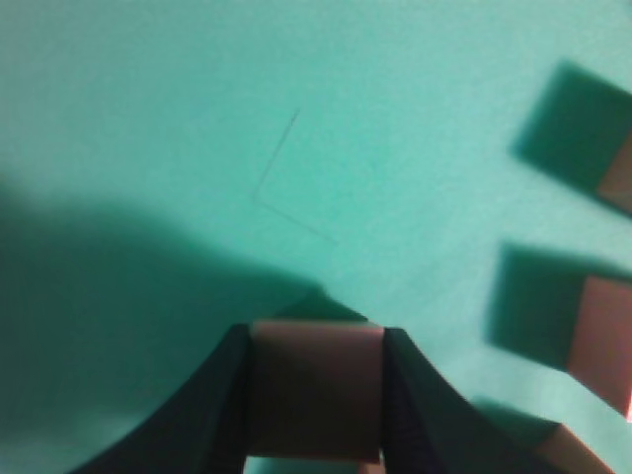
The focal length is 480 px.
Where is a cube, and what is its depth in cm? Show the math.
Pixel: (599, 357)
Edges: (599, 277), (599, 395)
Size in the image = 395 - 277 = 118 px
Physical size ≈ 3.1 cm
Depth = focal length * physical size / size in the image = 480 * 3.1 / 118 = 12.6 cm
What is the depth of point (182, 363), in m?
0.144
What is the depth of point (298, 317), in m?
0.142
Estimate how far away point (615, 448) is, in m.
0.147
